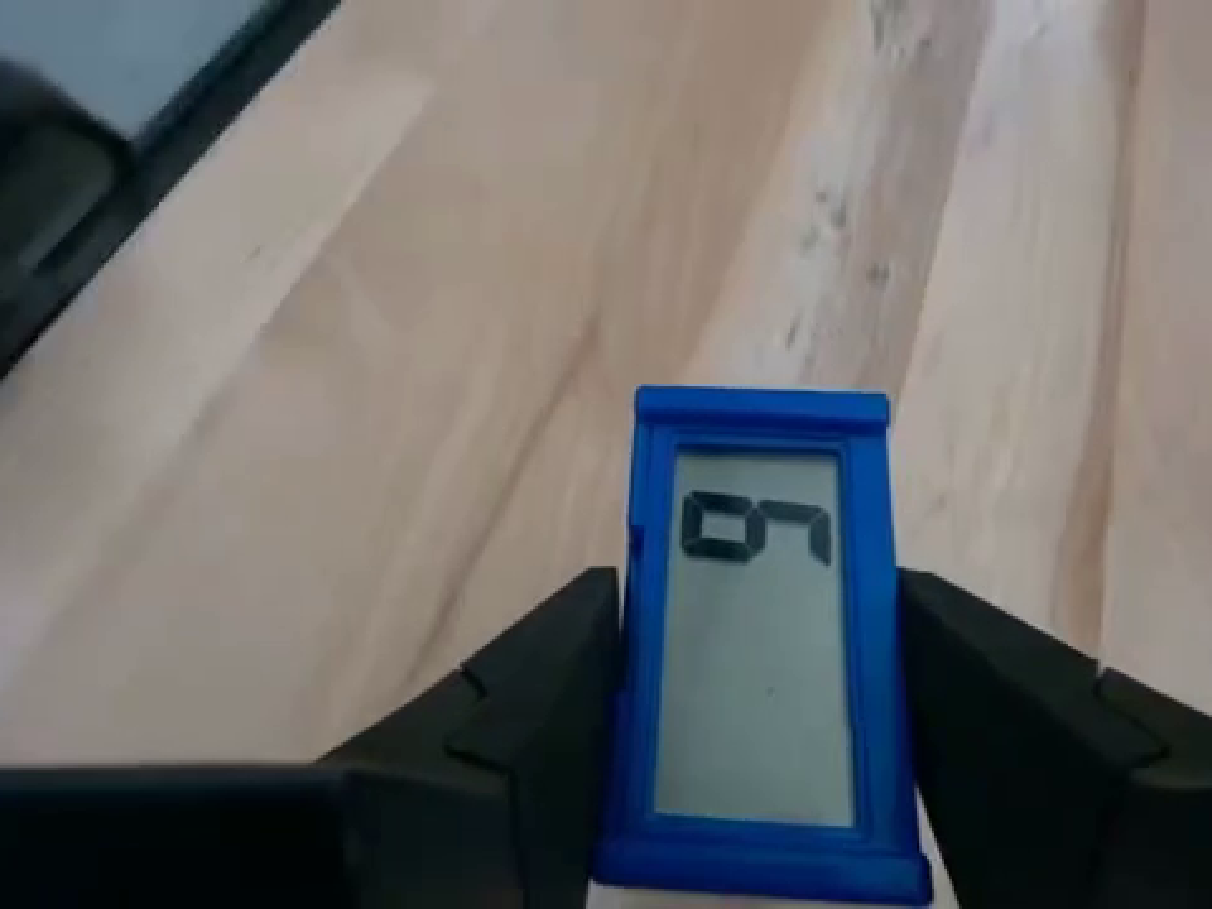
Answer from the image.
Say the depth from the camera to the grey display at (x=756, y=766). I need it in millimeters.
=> ~89 mm
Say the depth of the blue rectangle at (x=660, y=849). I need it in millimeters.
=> ~83 mm
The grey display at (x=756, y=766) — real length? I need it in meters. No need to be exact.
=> ~0.04 m
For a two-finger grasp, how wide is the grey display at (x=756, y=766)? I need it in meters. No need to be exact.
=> ~0.02 m
